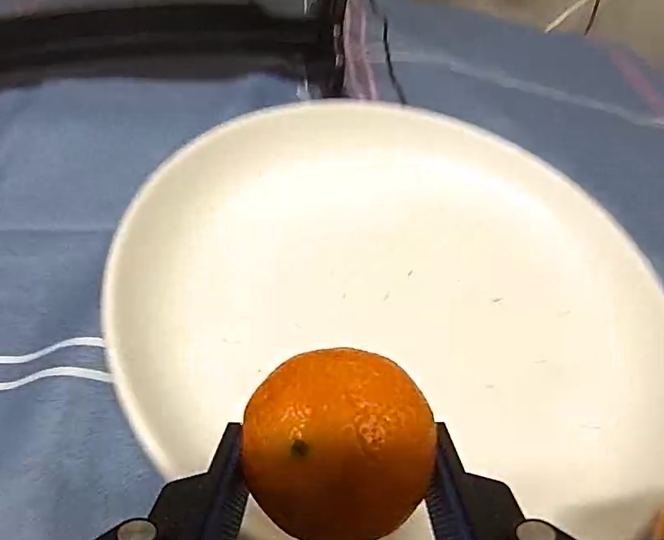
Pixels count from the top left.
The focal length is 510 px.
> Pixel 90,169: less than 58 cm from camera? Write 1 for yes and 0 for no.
1
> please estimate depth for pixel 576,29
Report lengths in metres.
0.953 m.
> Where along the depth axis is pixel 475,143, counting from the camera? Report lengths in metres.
0.279 m.
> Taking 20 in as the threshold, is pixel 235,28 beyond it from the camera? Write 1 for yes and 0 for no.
0
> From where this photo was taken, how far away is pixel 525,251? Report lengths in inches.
10.1 in.
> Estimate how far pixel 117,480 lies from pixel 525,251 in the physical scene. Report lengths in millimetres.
221 mm.
